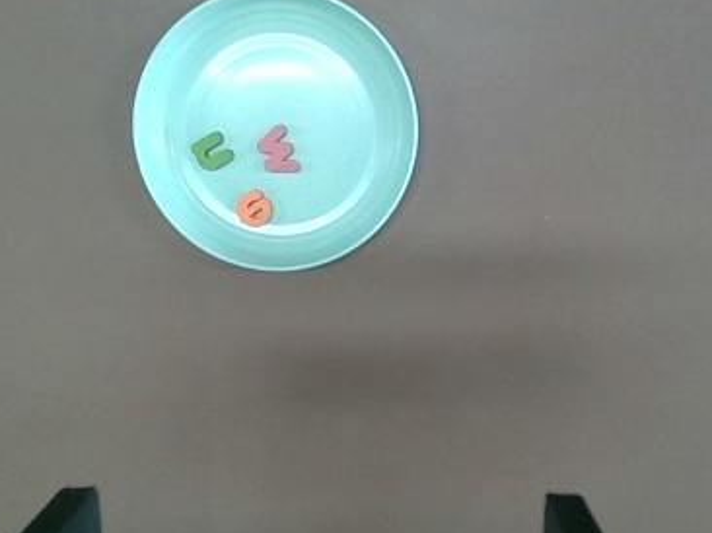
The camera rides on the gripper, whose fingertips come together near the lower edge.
wrist camera: gripper needs up or down to point at the blue plate at (x=277, y=109)?
(1) down
(2) up
-> 2
What's the approach-axis offset to the blue plate at (x=277, y=109) from the fingertips?
(1) 78.7 cm
(2) 39.4 cm
-> 2
The gripper must shift which way to line up with the blue plate at (x=277, y=109), left or right?
(1) left
(2) right
-> 1
